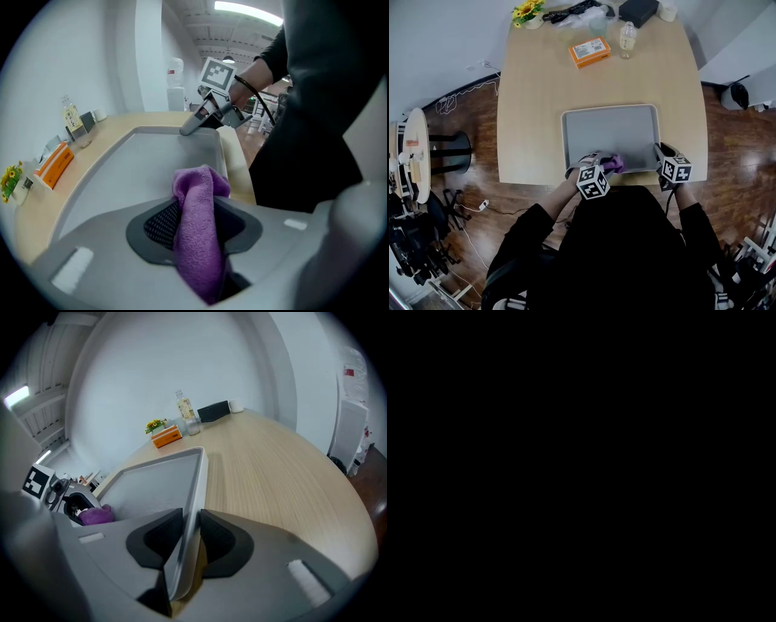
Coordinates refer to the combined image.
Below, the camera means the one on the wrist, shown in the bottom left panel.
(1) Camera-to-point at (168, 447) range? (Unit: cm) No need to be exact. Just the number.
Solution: 43
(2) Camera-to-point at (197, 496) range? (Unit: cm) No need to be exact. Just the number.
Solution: 12
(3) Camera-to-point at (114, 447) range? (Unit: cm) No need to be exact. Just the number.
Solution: 124
